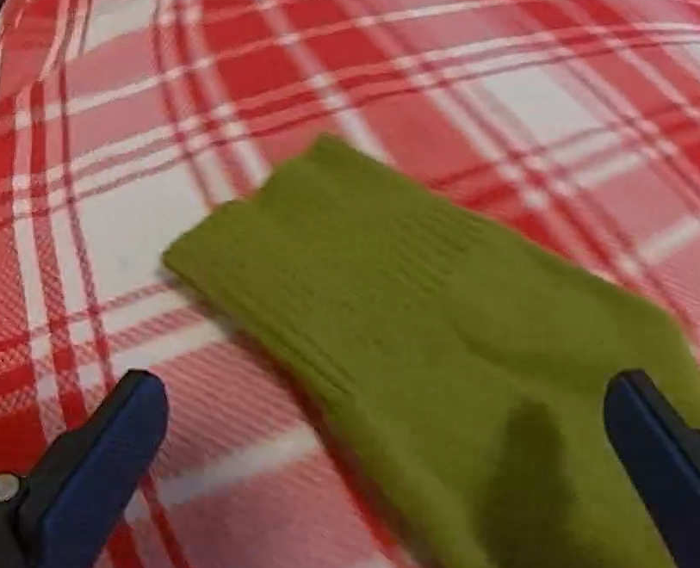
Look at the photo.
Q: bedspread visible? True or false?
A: true
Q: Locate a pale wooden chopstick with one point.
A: pale wooden chopstick not visible
